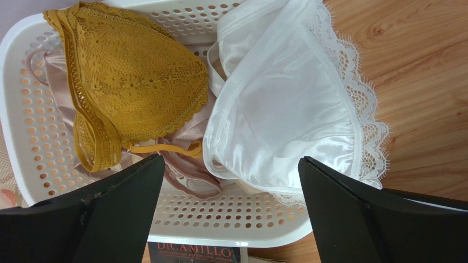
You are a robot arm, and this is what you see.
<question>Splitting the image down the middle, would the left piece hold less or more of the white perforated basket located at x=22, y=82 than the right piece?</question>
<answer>more</answer>
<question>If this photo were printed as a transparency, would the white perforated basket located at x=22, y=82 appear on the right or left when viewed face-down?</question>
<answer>right</answer>
